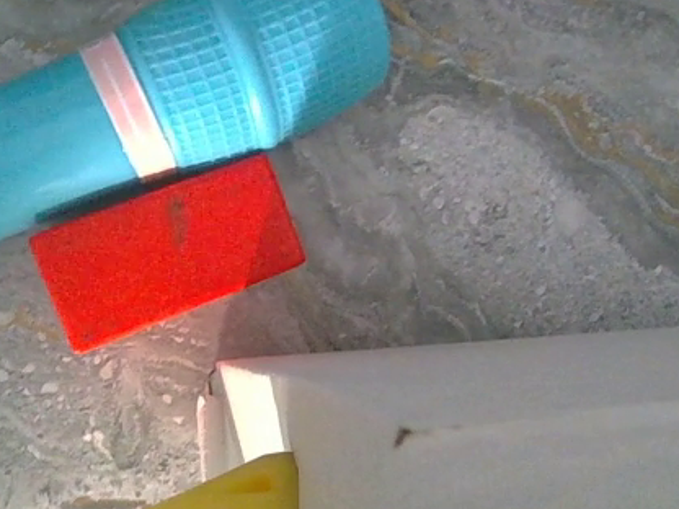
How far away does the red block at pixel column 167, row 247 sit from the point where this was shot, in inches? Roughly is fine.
roughly 6 inches
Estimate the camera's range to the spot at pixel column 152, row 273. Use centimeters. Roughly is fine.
roughly 15 centimeters
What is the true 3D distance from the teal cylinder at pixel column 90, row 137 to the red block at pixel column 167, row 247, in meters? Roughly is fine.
roughly 0.03 meters
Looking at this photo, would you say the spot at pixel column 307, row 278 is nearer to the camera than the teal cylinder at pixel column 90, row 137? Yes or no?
no
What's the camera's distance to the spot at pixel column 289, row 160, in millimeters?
roughly 189 millimeters
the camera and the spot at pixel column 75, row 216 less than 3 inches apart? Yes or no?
no
